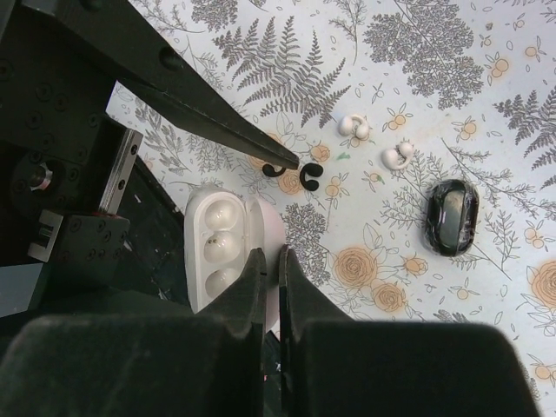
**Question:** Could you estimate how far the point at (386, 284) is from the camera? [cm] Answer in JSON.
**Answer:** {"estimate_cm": 32.3}

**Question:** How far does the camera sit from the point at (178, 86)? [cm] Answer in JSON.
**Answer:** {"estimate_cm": 13.5}

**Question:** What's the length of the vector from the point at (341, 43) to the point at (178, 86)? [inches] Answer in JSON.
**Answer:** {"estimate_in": 9.9}

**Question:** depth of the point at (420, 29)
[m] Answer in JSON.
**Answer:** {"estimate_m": 0.315}

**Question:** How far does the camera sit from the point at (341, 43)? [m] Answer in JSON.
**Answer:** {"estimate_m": 0.333}

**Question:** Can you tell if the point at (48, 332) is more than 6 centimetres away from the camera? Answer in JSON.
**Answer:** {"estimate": false}

